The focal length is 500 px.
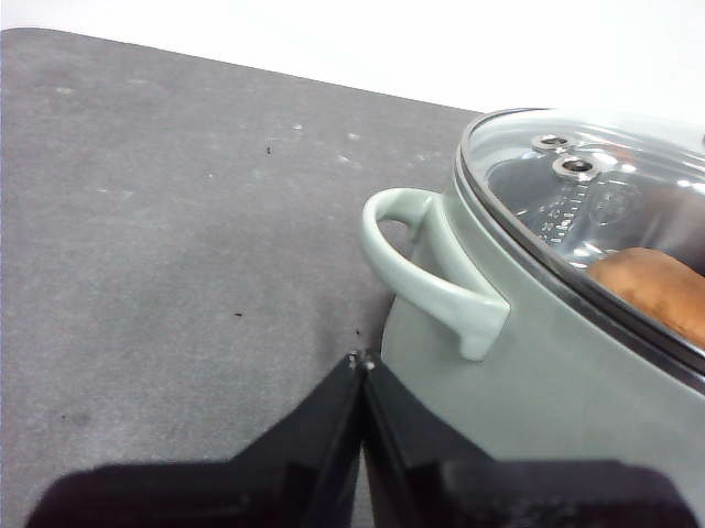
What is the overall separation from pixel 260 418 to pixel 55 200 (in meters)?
0.228

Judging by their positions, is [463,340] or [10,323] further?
[10,323]

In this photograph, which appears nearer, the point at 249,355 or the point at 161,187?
the point at 249,355

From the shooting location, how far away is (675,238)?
279 millimetres

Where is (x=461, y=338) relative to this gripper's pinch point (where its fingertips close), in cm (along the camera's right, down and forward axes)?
(3.5, -0.1, 4.3)

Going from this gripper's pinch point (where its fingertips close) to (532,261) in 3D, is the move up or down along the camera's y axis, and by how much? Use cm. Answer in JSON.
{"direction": "up", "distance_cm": 2.8}

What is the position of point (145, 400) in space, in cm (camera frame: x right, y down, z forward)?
(-10.2, 6.5, 23.8)

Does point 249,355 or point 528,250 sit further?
point 249,355

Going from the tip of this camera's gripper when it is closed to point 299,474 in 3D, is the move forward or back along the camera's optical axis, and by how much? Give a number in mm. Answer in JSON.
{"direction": "back", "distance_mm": 69}

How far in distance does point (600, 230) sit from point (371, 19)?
1.780ft

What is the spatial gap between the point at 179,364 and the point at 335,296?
11.0 centimetres

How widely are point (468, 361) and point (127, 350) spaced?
0.177 m

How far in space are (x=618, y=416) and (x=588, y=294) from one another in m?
0.037

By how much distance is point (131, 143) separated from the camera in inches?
17.44

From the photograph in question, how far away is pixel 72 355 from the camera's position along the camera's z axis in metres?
0.250

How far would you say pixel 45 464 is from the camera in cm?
20.4

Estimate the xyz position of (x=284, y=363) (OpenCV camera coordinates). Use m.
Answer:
(-0.042, 0.055, 0.275)

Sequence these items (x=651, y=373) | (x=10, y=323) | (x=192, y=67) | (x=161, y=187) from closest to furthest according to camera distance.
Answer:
(x=651, y=373), (x=10, y=323), (x=161, y=187), (x=192, y=67)

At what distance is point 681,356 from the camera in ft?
0.438

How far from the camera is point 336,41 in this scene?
71.7 cm

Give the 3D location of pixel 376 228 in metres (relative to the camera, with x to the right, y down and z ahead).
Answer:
(0.006, -0.013, 0.182)

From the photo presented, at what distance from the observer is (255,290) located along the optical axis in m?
0.319

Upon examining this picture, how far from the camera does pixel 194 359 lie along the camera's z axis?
0.867 feet

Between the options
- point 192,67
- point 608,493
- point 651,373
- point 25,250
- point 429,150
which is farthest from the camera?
point 192,67

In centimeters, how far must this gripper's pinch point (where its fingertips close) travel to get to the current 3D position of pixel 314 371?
14.8

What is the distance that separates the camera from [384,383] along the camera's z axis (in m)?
0.109

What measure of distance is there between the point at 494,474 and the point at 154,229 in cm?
33.5
